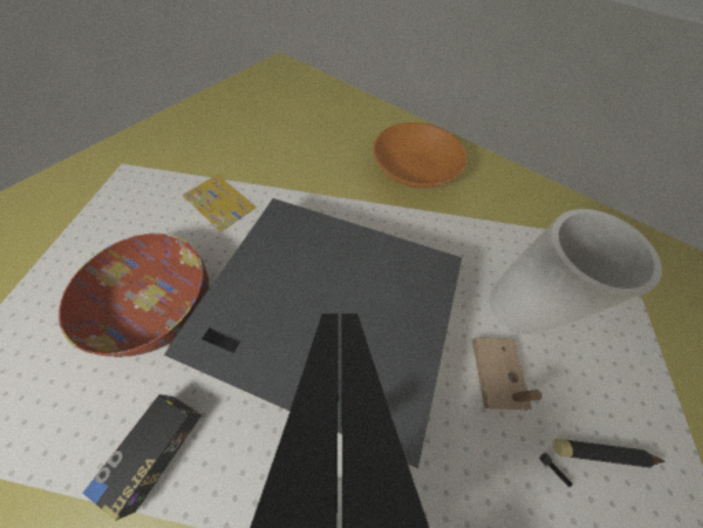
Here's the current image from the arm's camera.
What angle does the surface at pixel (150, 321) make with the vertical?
90°
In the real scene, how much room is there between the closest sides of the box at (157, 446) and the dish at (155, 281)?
3.9 centimeters
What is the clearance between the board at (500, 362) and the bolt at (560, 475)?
3.1 centimeters
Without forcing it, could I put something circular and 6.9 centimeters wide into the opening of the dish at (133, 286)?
yes
